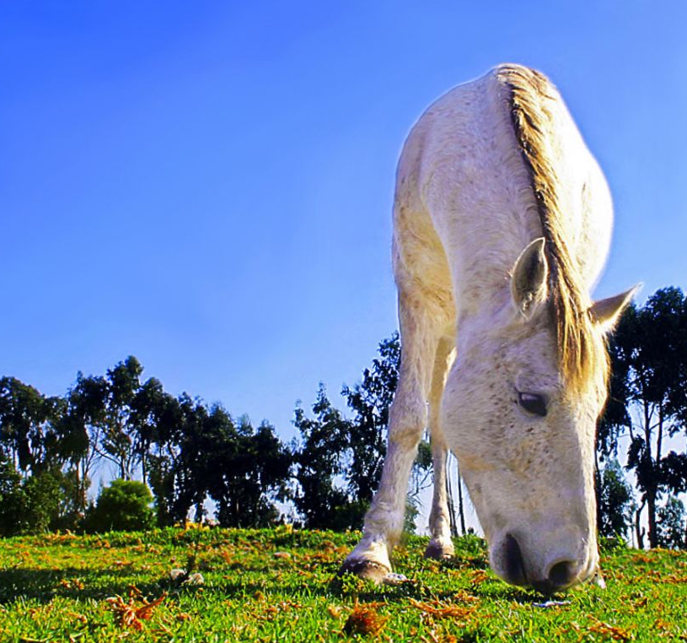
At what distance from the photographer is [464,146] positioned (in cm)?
527

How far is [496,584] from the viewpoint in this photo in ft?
14.9

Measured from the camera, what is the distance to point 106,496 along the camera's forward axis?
19.4 meters

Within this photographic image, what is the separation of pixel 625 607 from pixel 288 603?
5.58 feet

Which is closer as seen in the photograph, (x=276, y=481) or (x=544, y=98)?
(x=544, y=98)

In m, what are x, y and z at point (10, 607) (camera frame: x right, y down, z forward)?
(-1.51, 1.29, 3.00)

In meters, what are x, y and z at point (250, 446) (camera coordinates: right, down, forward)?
(-5.42, 7.31, 38.66)

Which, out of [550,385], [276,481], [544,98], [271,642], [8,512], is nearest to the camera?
[271,642]

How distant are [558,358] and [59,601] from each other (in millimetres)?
2771

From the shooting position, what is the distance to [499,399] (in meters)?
3.59

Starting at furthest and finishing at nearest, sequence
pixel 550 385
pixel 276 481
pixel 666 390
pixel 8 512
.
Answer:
pixel 276 481
pixel 666 390
pixel 8 512
pixel 550 385

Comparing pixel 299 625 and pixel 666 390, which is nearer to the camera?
pixel 299 625

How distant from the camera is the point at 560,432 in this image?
3.34 metres

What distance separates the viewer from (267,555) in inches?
290

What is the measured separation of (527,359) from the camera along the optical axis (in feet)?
11.8

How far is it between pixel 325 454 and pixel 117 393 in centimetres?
1501

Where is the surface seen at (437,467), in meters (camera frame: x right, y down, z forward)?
(1.12, 1.73, 7.83)

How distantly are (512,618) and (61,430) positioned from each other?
4313 centimetres

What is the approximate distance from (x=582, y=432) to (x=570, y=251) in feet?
3.84

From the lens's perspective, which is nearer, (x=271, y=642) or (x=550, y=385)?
(x=271, y=642)

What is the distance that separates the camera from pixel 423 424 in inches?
218

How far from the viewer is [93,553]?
8.13 metres

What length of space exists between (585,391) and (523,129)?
2.25m
